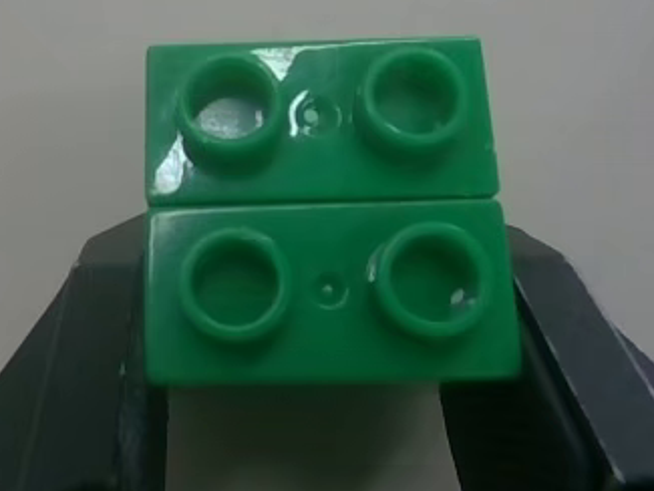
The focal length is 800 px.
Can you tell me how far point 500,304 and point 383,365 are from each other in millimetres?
12

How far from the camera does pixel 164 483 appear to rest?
3.39 inches

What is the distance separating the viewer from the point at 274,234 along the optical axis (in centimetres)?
7.6

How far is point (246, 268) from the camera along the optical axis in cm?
7.6

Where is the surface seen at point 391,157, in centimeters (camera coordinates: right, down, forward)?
(0.6, -0.9, 7.9)

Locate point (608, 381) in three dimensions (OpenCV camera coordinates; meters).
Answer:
(0.023, 0.011, 0.072)

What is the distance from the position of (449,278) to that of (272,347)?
1.8 centimetres

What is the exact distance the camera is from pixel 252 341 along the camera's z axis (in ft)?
0.24

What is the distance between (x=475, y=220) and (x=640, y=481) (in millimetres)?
26

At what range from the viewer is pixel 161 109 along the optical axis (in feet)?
0.26

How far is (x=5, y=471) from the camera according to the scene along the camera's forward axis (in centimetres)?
6.0

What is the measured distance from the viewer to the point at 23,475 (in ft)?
0.20

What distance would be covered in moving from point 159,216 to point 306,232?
0.047 feet

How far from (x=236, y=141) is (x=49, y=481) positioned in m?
0.04

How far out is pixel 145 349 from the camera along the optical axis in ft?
0.24

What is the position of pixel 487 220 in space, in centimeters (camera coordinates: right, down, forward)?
(1.5, -0.3, 7.8)

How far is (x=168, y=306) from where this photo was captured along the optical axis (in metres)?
0.07
